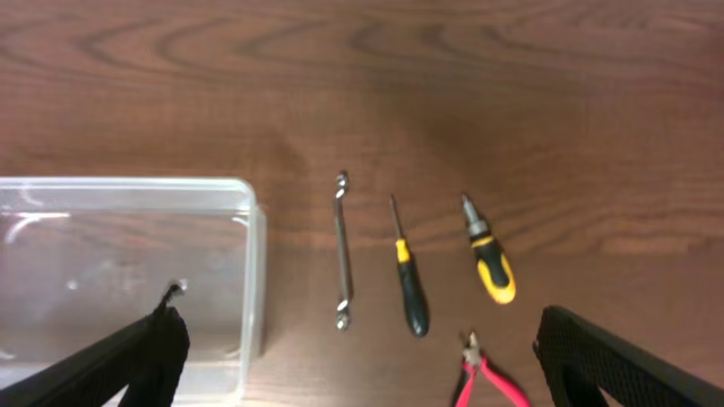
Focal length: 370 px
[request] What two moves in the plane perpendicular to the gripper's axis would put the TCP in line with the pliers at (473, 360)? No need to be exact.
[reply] right: 5 inches; down: 9 inches
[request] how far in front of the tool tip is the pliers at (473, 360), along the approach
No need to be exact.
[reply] about 8 inches
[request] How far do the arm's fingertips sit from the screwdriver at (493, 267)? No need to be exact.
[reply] about 12 inches
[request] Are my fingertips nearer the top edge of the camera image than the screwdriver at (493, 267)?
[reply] no
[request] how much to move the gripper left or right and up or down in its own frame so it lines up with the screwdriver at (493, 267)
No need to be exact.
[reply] right: 5 inches; down: 6 inches
